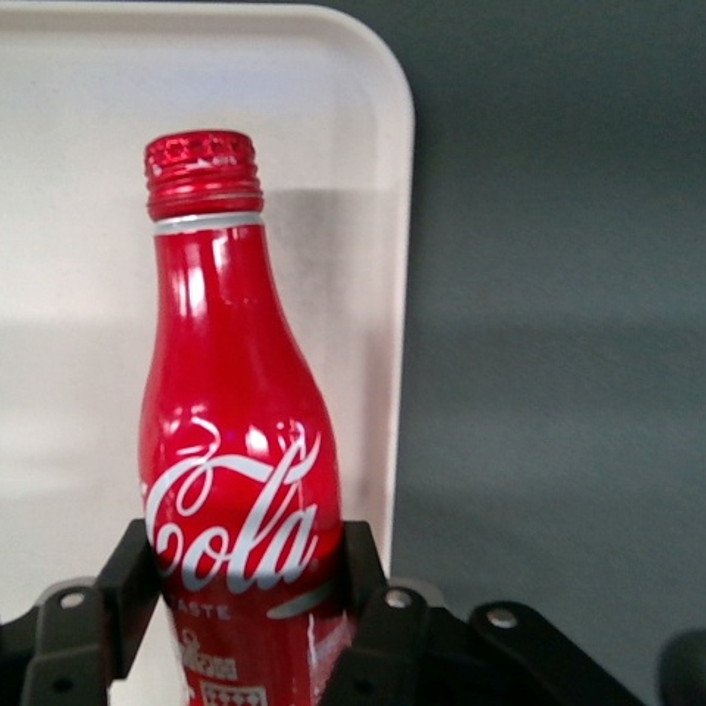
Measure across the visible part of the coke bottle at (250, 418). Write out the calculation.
Physical size ≈ 4.1 cm
Endpoints: (140, 428), (325, 412)
Size in the image = √((325 − 140)² + (428 − 412)²) = 186 px
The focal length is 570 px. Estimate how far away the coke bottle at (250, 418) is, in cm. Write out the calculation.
Distance = focal length × physical size / size in the image = 570 × 4.1 / 186 = 12.6 cm
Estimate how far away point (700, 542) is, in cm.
20.7
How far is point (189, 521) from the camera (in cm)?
11.9
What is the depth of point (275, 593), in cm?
12.1
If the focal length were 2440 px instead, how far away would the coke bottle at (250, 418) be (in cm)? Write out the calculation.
Distance = focal length × physical size / size in the image = 2440 × 4.1 / 186 = 53.8 cm
